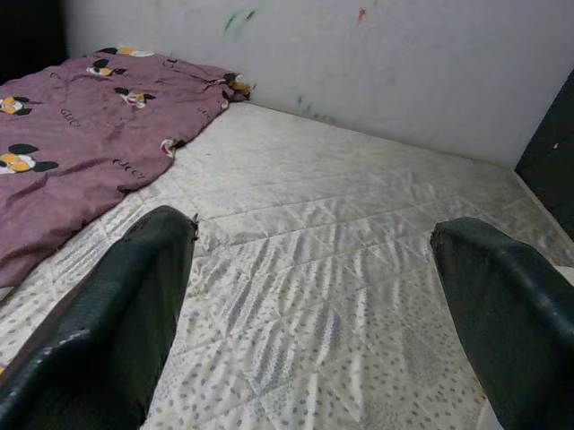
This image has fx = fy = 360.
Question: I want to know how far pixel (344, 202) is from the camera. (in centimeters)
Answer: approximately 91.7 centimeters

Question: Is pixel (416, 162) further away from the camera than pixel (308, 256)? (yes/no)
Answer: yes

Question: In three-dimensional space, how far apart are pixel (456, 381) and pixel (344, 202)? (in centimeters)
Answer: approximately 47.7 centimeters

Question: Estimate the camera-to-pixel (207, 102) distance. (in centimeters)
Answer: approximately 124.5 centimeters

